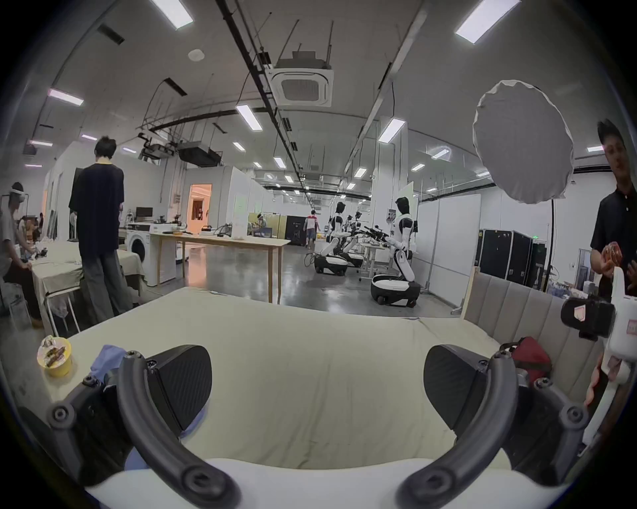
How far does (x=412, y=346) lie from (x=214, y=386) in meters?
0.824

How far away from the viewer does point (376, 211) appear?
5741mm

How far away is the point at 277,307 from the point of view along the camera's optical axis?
1085 mm

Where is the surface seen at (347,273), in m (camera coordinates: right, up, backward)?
(0.657, -0.414, -4.315)

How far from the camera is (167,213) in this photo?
5630 mm

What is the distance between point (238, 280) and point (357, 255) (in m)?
3.185

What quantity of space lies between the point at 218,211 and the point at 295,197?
3.482 metres

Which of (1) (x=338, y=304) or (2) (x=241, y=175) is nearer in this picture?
(1) (x=338, y=304)

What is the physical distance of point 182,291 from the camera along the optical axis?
1.051 metres

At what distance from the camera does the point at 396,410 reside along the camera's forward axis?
0.393m

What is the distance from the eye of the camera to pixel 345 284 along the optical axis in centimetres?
342.9

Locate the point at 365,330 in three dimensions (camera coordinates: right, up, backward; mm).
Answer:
(237, -387, -899)

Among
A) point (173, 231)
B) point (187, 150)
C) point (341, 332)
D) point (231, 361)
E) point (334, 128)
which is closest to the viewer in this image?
point (231, 361)

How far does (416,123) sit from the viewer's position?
15.888 feet

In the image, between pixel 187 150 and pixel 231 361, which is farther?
pixel 187 150

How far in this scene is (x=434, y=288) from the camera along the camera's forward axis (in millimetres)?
2955

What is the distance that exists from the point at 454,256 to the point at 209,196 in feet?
25.931

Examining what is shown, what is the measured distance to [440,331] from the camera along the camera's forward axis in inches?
34.38

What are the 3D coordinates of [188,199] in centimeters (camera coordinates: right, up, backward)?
(-523.5, 225.9, -622.4)

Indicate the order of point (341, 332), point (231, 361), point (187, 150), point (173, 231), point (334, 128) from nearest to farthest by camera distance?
point (231, 361)
point (341, 332)
point (173, 231)
point (187, 150)
point (334, 128)

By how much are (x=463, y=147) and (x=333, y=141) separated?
5.478 metres

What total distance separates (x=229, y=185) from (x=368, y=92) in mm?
5625

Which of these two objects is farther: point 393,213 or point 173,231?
point 393,213
